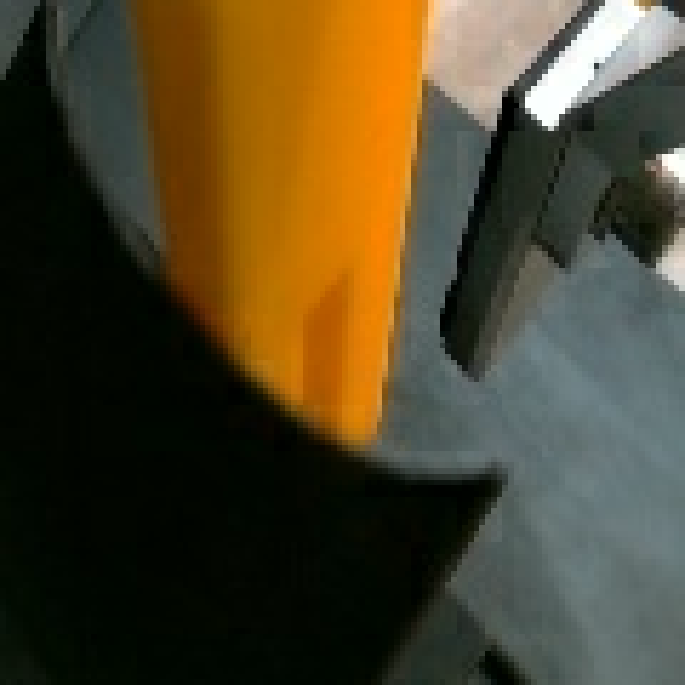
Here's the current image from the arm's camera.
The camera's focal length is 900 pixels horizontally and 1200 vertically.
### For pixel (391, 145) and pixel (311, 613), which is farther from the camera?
pixel (391, 145)

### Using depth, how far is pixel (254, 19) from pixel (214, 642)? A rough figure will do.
approx. 8 cm

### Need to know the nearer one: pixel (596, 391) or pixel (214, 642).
pixel (214, 642)

